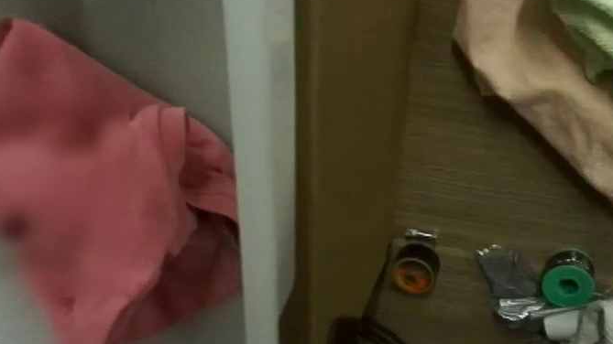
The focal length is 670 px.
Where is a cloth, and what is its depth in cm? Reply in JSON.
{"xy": [97, 171], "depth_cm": 33.0}
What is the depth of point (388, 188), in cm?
60.8
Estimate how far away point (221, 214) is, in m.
0.363
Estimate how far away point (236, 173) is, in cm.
26.7
